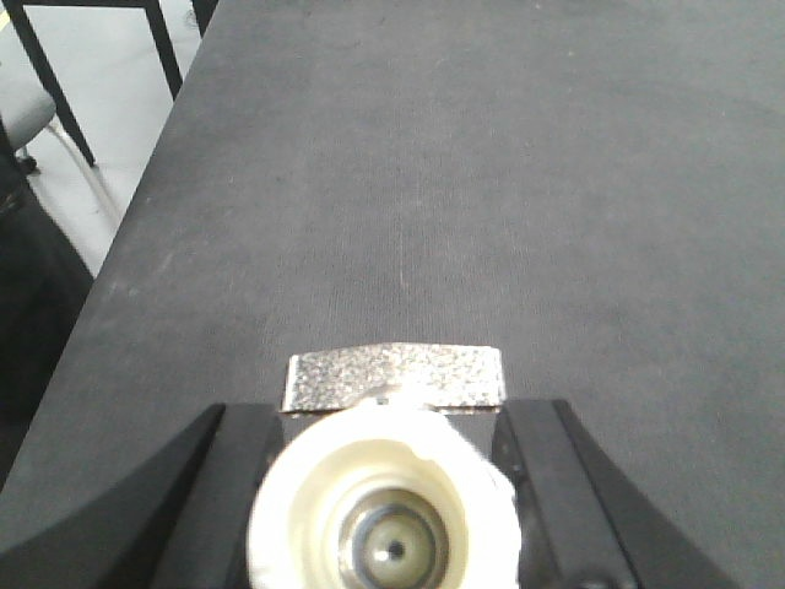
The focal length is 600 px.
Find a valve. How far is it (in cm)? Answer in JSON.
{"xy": [389, 486], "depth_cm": 10.1}
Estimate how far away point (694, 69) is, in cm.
61.6
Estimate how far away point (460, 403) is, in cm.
12.3
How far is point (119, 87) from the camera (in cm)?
215.1
